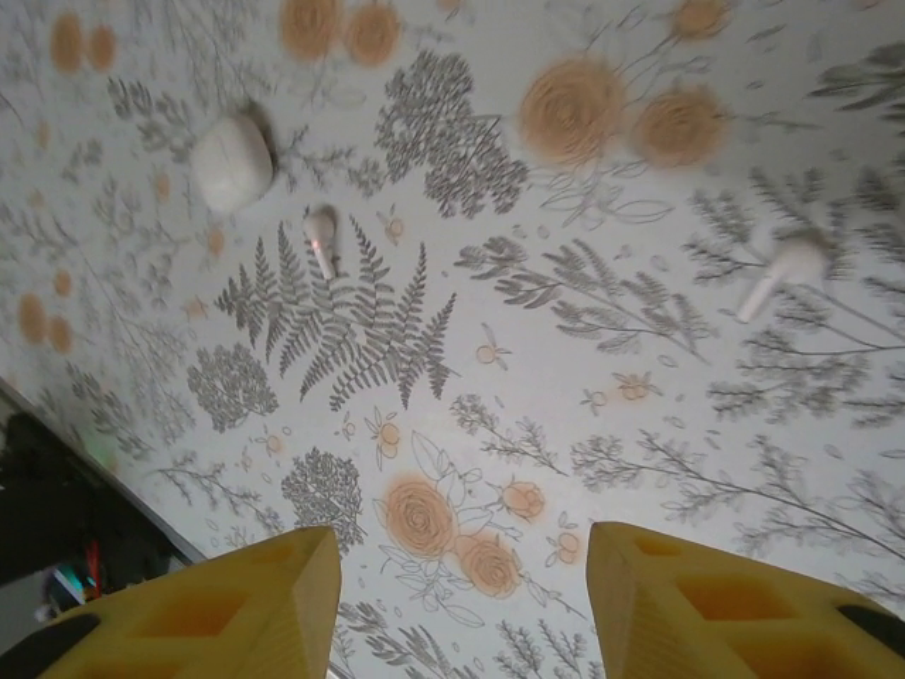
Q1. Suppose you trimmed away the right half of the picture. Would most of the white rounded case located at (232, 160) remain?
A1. yes

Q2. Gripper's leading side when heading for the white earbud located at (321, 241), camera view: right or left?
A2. left

